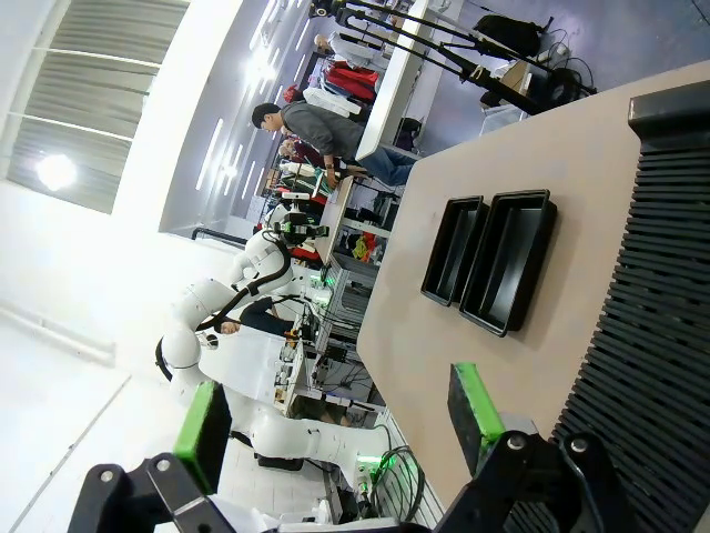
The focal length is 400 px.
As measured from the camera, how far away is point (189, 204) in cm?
490.4

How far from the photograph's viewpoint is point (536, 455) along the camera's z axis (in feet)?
0.296

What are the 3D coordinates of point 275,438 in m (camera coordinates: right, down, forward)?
(-0.208, 0.408, 0.951)

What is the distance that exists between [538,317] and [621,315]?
14.8 centimetres

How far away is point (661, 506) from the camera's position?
197 mm

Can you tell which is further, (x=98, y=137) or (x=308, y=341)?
(x=98, y=137)

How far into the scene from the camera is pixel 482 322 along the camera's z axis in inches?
20.57

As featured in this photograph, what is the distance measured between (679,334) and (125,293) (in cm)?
500.4

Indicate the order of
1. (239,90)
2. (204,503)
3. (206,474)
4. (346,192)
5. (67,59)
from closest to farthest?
(204,503)
(206,474)
(346,192)
(67,59)
(239,90)

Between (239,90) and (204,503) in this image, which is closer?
(204,503)

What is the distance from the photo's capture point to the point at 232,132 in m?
5.626

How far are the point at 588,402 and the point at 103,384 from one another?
477.4cm

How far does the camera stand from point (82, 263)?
4077 millimetres

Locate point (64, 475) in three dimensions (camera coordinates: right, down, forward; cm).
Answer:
(-225.9, 153.1, 222.7)

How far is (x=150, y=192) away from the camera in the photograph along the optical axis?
4.094 metres

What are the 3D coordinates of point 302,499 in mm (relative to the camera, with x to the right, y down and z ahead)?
(-497, 1989, 3206)

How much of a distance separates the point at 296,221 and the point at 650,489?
1037 millimetres

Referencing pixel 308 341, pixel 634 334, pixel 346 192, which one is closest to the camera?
pixel 634 334

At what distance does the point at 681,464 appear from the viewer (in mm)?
197

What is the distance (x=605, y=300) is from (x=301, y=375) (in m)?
2.703

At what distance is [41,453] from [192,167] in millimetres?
3654

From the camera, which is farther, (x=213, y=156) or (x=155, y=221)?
(x=213, y=156)

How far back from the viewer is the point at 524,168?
565 millimetres
